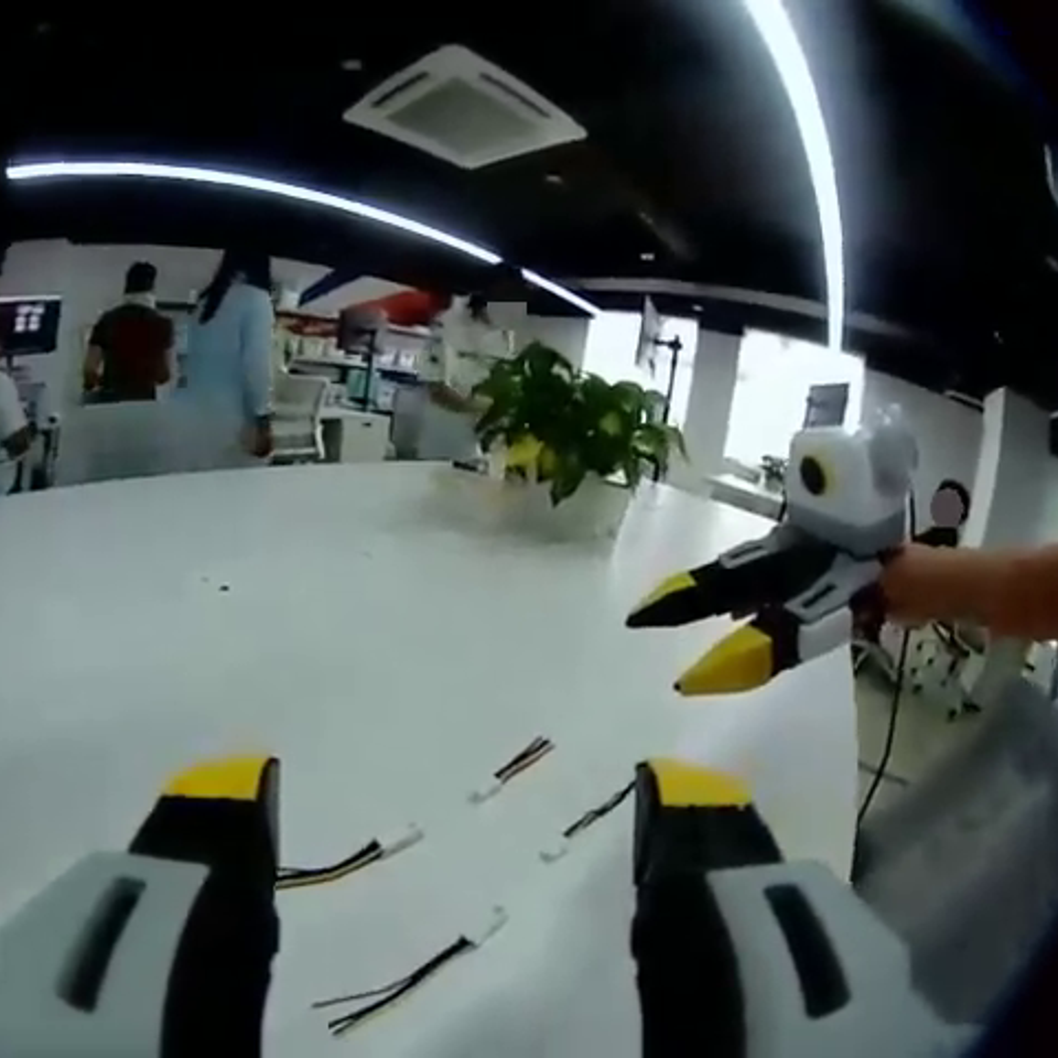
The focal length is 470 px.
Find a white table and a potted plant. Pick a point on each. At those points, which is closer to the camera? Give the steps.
White table: at (95, 640), depth ≈ 30.9 cm
Potted plant: at (571, 424), depth ≈ 71.7 cm
Comparison: 30.9 < 71.7
Answer: white table
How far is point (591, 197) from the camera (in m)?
3.061
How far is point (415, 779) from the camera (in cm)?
26.0
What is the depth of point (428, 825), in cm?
22.6
